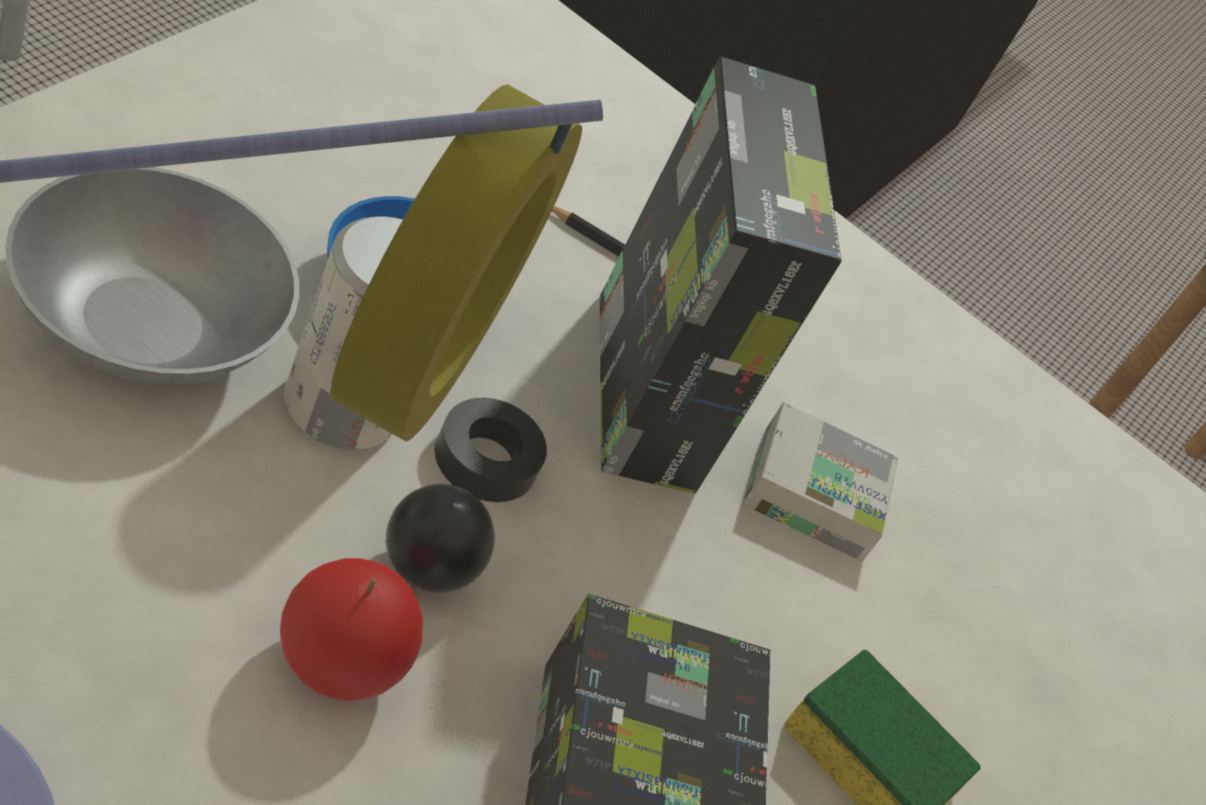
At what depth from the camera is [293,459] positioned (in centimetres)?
93.8

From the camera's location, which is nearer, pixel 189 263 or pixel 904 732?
pixel 904 732

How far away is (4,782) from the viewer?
747 millimetres

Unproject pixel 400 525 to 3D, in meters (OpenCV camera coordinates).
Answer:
(-0.103, 0.063, 0.881)

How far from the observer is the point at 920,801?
2.932 ft

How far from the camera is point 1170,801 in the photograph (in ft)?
3.284

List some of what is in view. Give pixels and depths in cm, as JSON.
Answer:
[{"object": "bowl", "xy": [152, 274], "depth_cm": 98.4}]

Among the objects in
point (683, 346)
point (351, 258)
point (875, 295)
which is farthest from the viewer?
point (875, 295)

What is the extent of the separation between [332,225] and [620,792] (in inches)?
15.85

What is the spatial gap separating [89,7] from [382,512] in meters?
1.399

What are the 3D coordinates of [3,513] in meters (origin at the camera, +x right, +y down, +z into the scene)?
(-0.295, 0.054, 0.852)

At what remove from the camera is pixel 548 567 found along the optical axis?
95.2 centimetres

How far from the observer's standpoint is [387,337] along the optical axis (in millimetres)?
468

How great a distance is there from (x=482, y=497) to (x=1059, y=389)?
47.2 cm

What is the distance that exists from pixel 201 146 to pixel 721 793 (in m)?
0.460

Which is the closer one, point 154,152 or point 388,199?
point 154,152

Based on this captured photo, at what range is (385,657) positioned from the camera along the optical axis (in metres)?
0.815

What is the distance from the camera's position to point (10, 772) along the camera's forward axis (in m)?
0.751
